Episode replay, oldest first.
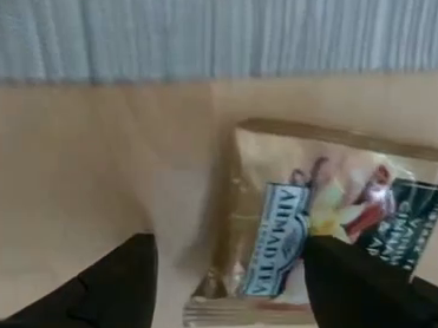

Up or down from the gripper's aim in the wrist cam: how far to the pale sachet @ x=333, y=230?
1.0 cm up

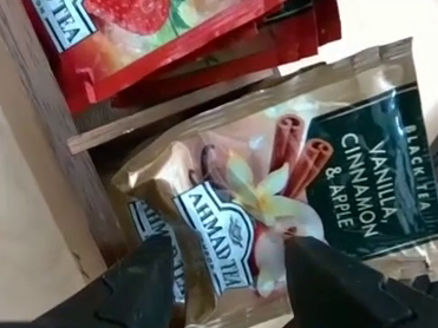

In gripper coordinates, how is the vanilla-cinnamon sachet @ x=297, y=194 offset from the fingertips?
1.7 cm to the right, then 1.6 cm up, then 0.3 cm back

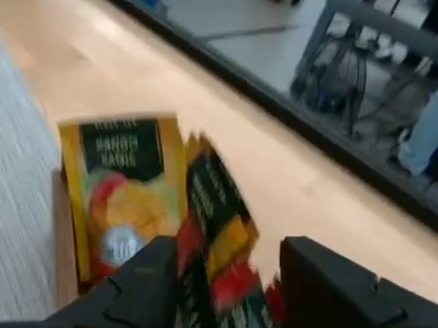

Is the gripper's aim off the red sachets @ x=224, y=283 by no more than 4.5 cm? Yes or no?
yes

